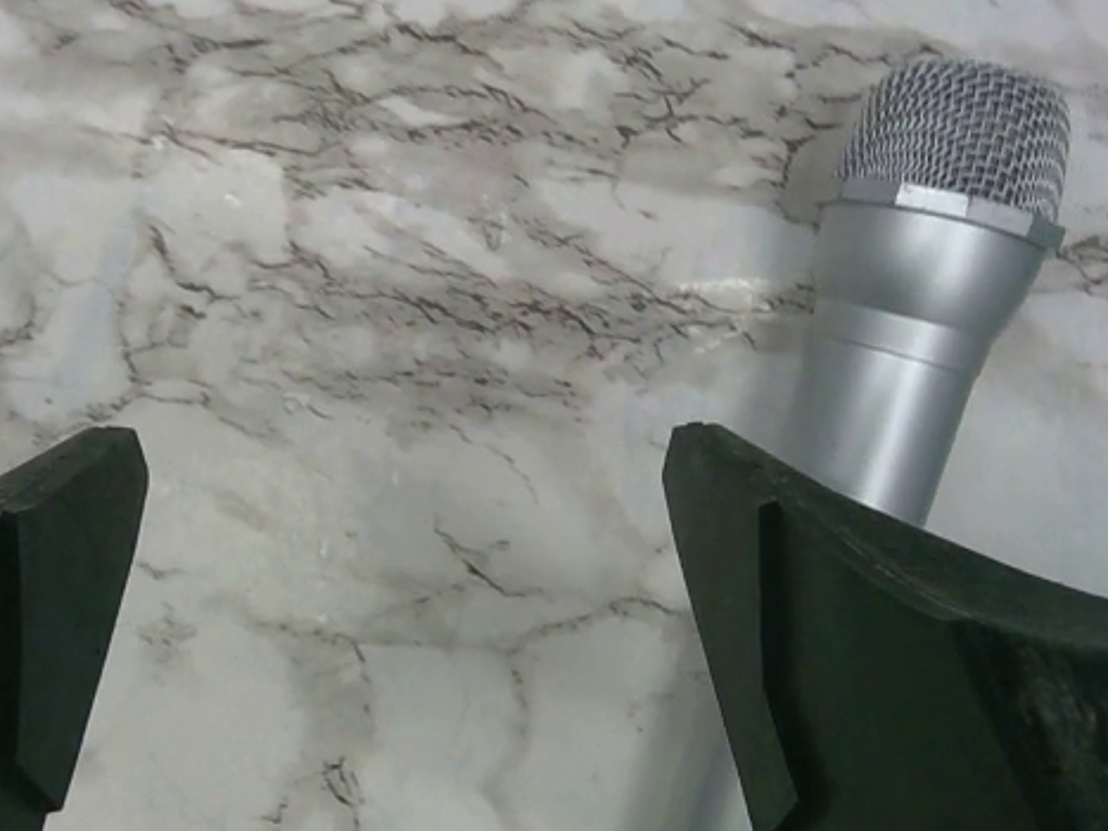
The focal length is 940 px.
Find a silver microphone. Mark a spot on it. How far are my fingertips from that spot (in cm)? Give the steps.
Where the fingertips would meet: pixel (402, 449), depth ≈ 14.9 cm
Silver microphone: pixel (938, 236), depth ≈ 18.3 cm
Forward = object depth − fingertip depth = 18.3 − 14.9 = 3.4 cm
Right of the fingertips ≈ 10.4 cm
Down from the fingertips ≈ -3.7 cm
Straight-line distance = √(forward² + right² + down²) = √(3.4² + 10.4² + (-3.7)²) = 11.6 cm
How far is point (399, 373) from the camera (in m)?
0.246
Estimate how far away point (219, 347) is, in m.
0.252
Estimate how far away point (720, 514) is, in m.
0.123
